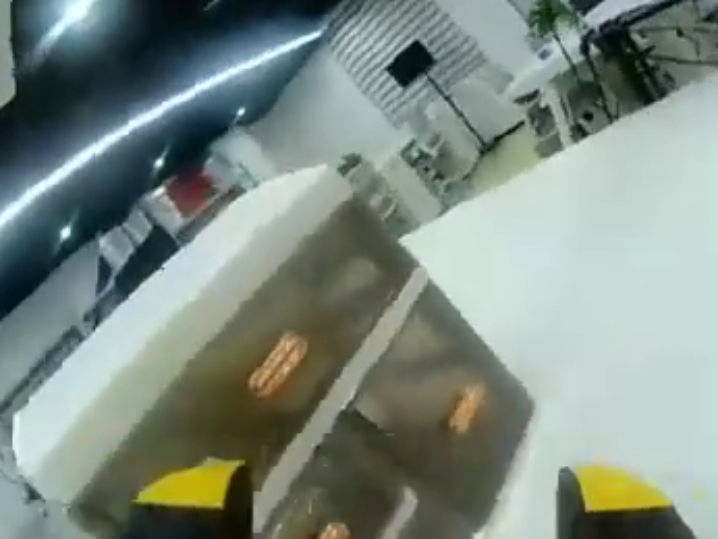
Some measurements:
**Question:** What depth does the camera see the point at column 131, row 195 at? I need it in feet. A rough figure will do.
**Answer:** 16

**Question:** Figure out whether the point at column 542, row 125 or the point at column 235, row 442 is nearer the camera.
**Answer:** point at column 235, row 442

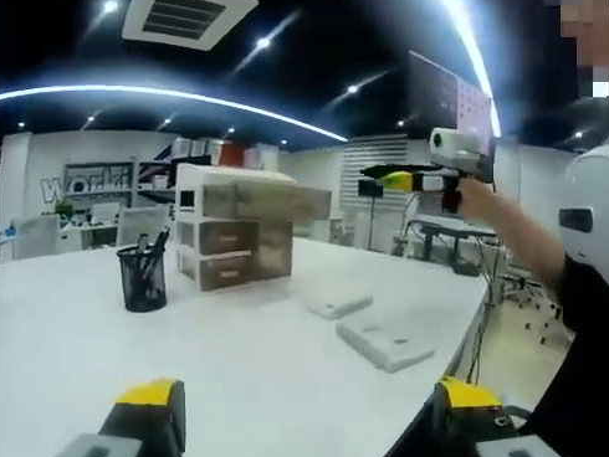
**Question:** What depth does the camera see the white tabletop @ column 255, row 355 at? I need it in feet. A rough figure will do.
**Answer:** 1

**Question:** Figure out whether the point at column 497, row 311 or the point at column 270, row 293 is nearer the camera.
**Answer:** point at column 270, row 293

